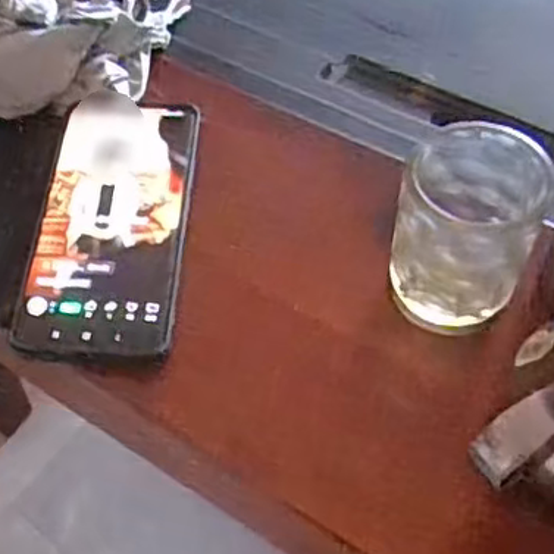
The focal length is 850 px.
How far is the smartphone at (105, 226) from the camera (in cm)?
43.5
